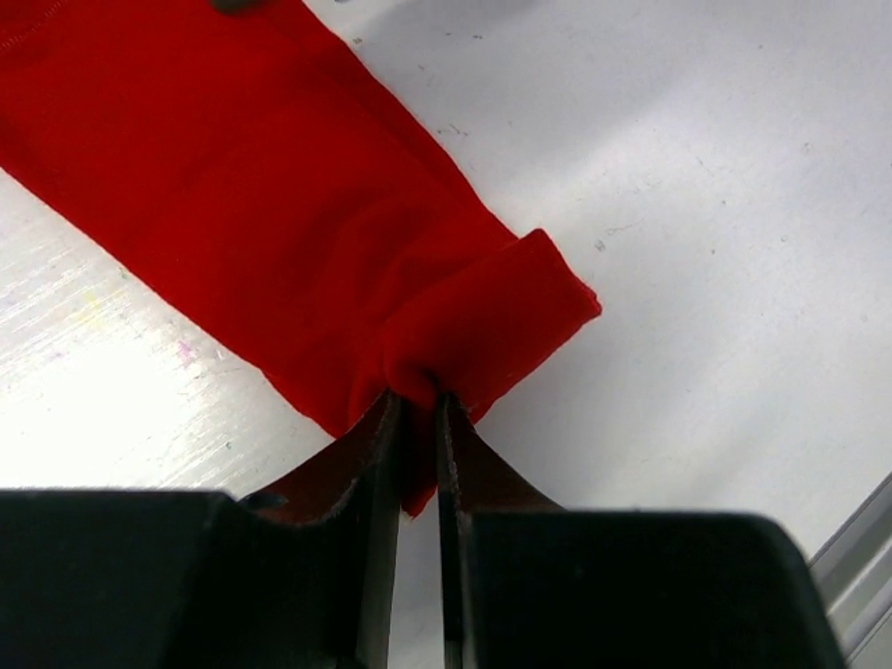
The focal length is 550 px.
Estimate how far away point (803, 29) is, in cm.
20.9
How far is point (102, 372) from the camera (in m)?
0.145
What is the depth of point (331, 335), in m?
0.150
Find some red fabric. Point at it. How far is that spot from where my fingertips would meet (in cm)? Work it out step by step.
Where the fingertips would meet: at (422, 403), depth ≈ 14.9 cm
Red fabric: at (227, 152), depth ≈ 15.1 cm
Forward = object depth - fingertip depth = 15.1 - 14.9 = 0.2 cm
Right of the fingertips ≈ -5.4 cm
Down from the fingertips ≈ -6.9 cm
Total distance = √(forward² + right² + down²) = √(0.2² + (-5.4)² + (-6.9)²) = 8.8 cm
